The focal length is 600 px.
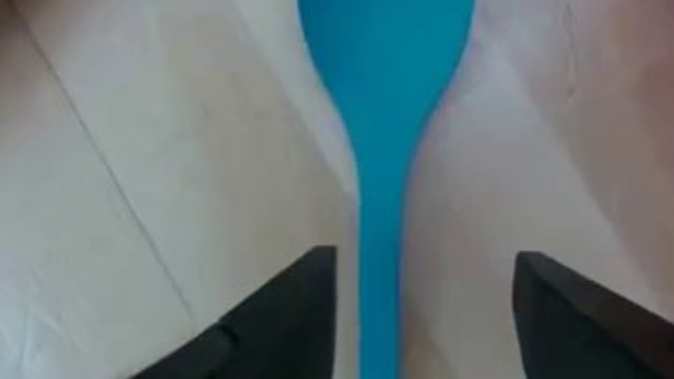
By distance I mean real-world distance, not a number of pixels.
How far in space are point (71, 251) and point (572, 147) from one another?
11.4 cm

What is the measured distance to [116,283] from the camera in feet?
0.46

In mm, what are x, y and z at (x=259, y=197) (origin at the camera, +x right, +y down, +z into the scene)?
(-17, 2, 135)

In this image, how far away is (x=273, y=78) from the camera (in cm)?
13.4

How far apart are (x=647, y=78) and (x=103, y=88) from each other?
120 mm

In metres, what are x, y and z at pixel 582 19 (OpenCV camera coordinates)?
(0.052, -0.036, 0.123)

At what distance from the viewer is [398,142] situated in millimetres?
127

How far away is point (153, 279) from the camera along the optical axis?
14.0cm

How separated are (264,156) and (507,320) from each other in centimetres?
6.3

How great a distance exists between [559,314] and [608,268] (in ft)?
0.16

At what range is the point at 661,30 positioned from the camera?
121 mm

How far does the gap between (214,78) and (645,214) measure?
0.10 meters

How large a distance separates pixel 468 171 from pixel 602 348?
0.06 meters

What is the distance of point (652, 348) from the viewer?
2.63 inches

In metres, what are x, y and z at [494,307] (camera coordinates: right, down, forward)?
(0.034, 0.025, 0.128)

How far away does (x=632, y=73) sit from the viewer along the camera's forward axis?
0.400 feet

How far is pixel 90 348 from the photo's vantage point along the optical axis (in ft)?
0.47

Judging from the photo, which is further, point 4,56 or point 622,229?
point 4,56

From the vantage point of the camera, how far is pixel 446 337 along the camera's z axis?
0.13 metres
